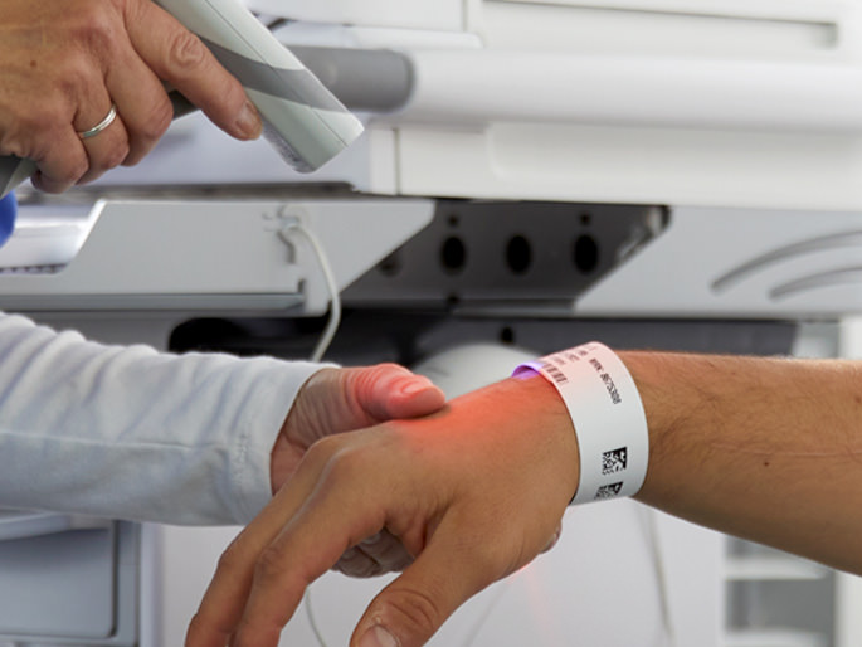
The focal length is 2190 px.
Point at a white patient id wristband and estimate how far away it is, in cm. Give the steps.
Position in the image: (600, 418)
Endpoints: (574, 349), (627, 496)
Size in pixels = √((627 − 574)² + (496 − 349)²) = 156 px
Physical size ≈ 5.8 cm
Depth = focal length × physical size / size in pixels = 2190 × 5.8 / 156 = 81.4 cm
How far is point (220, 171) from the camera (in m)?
1.11
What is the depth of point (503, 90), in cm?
110.6
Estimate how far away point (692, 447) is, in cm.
83.0
